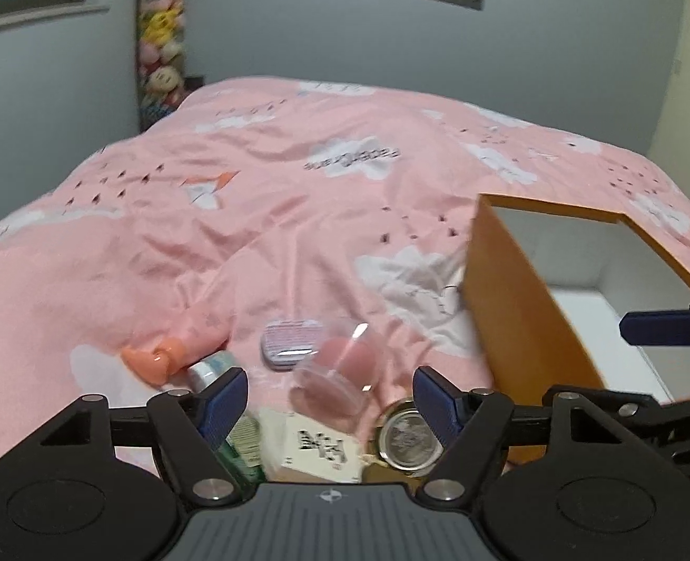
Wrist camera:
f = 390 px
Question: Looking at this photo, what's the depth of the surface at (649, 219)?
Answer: Approximately 0.764 meters.

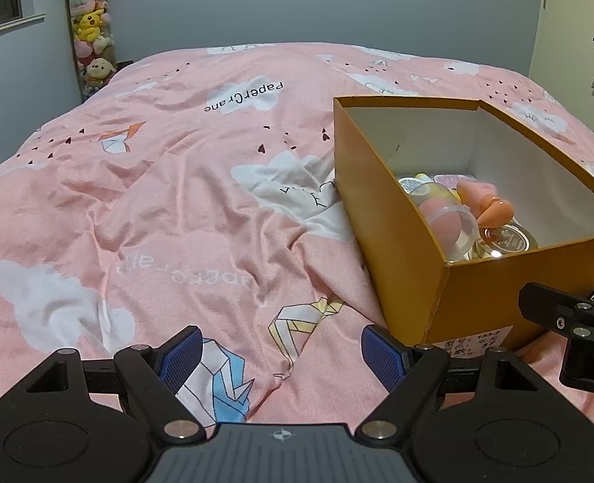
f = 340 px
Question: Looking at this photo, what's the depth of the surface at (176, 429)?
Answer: Approximately 0.058 meters.

